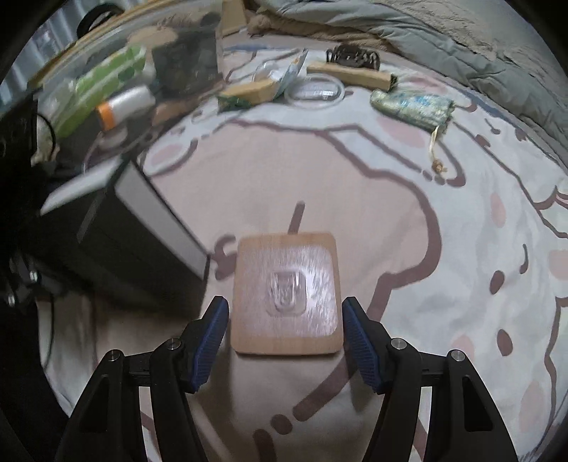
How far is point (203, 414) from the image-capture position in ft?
0.327

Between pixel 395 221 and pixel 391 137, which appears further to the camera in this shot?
pixel 391 137

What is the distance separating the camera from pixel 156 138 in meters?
0.268

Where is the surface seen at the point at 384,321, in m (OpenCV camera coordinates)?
(0.060, 0.047, 0.118)

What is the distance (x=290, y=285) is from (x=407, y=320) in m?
0.077

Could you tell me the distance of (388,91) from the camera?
226 mm

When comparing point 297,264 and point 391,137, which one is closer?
point 297,264

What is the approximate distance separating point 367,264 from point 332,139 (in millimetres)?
131

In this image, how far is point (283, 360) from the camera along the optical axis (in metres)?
0.115

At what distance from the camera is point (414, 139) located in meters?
0.188

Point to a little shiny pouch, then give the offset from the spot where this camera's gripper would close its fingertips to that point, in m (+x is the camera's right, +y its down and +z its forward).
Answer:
(412, 105), offset (0.146, -0.199, 0.057)

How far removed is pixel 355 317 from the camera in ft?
0.310

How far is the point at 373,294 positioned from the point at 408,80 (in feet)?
1.078

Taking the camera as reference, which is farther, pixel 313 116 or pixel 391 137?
pixel 313 116

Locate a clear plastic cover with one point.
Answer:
(286, 293)

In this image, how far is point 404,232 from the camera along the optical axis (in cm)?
14.3

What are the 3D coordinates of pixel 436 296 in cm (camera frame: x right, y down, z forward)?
(10.0, 3.4, 11.9)

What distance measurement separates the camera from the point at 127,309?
137mm

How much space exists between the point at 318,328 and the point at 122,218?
4.15 inches

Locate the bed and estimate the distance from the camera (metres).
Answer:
[408,249], 0.137 metres

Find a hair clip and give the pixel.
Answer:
(351, 57)
